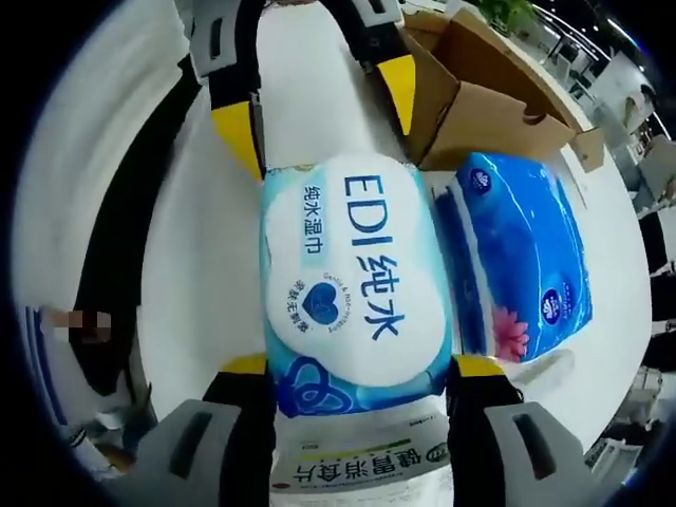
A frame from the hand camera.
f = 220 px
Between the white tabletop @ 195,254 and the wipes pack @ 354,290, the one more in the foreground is the wipes pack.
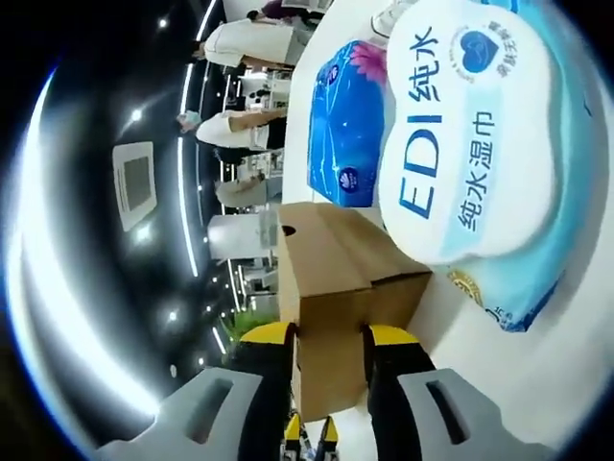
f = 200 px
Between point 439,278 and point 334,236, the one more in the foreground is point 439,278.
